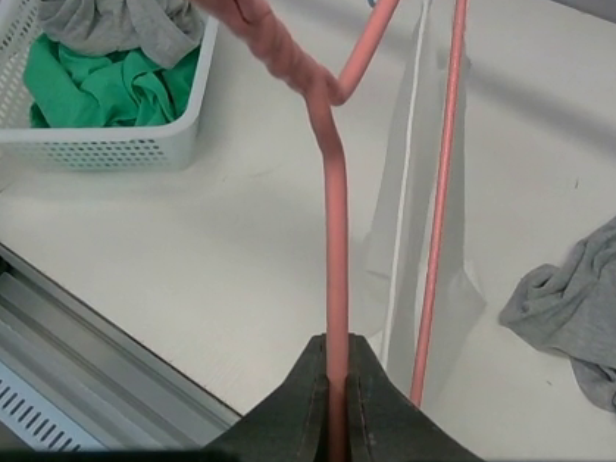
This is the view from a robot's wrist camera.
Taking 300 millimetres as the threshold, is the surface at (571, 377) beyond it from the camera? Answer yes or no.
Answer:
yes
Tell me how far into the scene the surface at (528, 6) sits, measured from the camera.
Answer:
811 millimetres
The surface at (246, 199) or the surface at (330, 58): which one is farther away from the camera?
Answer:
the surface at (330, 58)
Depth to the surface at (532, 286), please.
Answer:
541 millimetres
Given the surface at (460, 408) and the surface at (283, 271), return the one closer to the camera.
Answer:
the surface at (460, 408)
